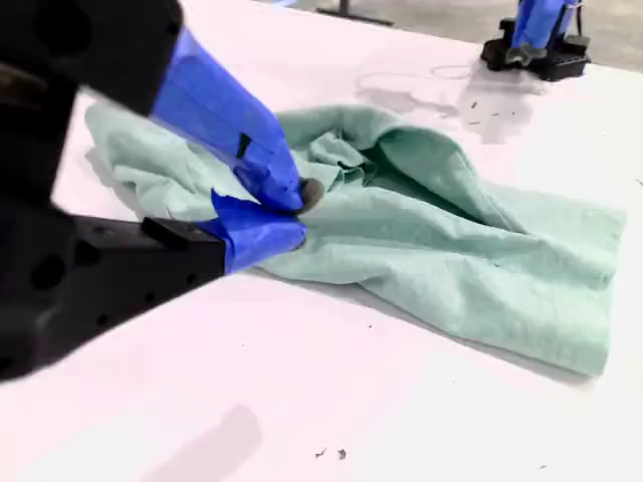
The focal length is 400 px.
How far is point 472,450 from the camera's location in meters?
0.115

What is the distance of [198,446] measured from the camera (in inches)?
4.62

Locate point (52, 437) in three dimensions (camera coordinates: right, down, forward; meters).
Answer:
(-0.083, 0.058, 0.120)

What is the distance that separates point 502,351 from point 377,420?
0.171ft

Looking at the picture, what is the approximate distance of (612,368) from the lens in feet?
0.438

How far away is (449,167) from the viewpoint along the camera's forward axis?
19.0 centimetres

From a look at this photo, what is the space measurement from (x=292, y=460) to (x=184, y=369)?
1.91 inches

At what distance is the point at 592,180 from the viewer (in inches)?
8.84

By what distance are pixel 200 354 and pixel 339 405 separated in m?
0.052

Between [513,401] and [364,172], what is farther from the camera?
[364,172]

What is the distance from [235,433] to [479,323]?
0.091m

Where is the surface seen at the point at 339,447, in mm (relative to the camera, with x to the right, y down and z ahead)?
(4, 60, 117)

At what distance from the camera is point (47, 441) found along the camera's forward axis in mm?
119

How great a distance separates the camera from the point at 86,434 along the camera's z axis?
0.395 feet

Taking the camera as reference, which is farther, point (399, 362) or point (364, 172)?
point (364, 172)

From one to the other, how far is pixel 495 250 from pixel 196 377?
0.125 m

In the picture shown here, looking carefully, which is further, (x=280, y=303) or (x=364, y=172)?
(x=364, y=172)

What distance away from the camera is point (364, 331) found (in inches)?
5.73

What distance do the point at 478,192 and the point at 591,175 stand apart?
98mm

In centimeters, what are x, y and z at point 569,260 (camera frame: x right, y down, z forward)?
(9.8, 0.6, 15.8)

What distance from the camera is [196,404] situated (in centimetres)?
12.7
